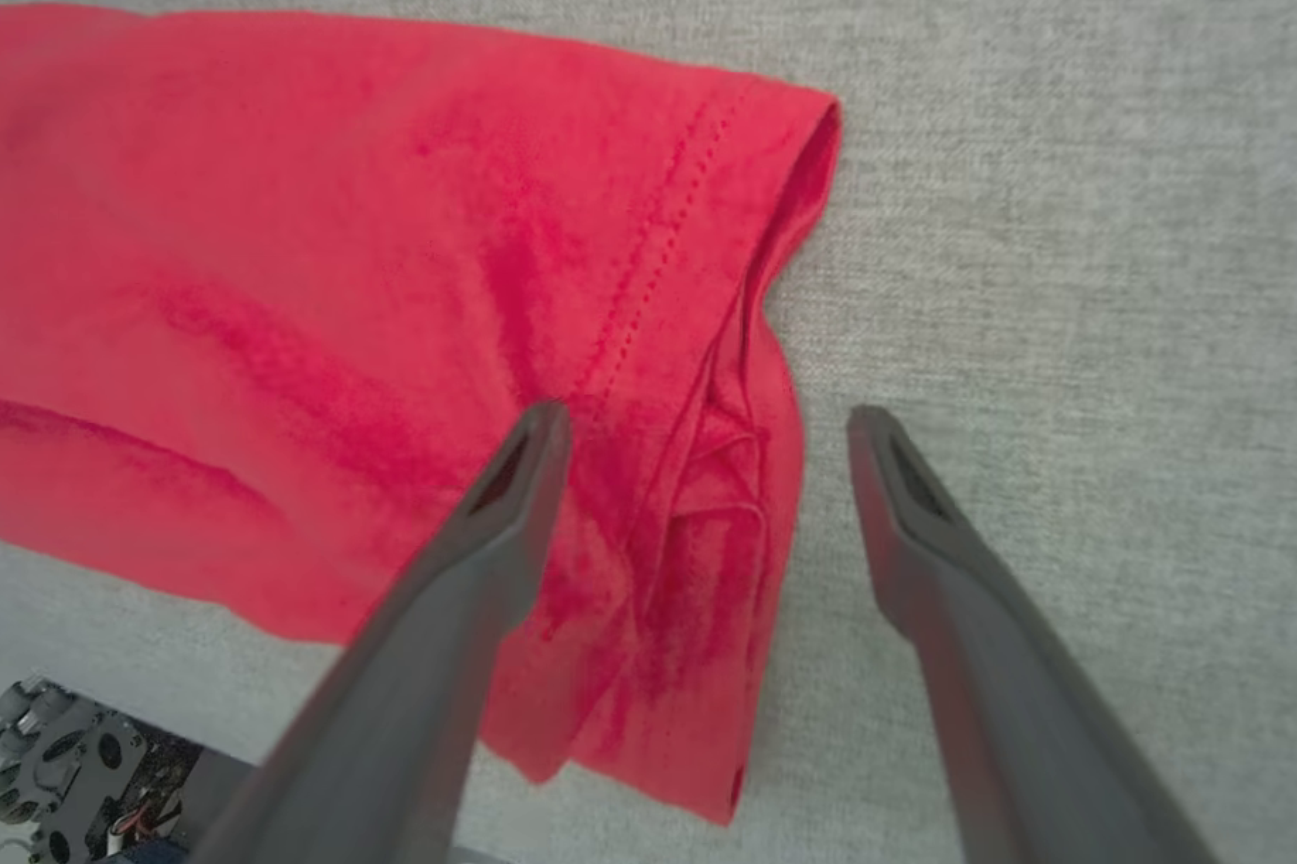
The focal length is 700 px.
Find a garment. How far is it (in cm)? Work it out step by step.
Pixel: (208, 256)
Edge pixels: (223, 603), (333, 18)
Size in pixels = √((333 - 223)² + (603 - 18)²) = 595 px
Physical size ≈ 12.9 cm
Distance = focal length · physical size / size in pixels = 700 · 12.9 / 595 = 15.2 cm
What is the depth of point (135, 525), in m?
0.16
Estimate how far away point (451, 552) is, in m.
0.08
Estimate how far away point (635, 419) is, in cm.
11.8
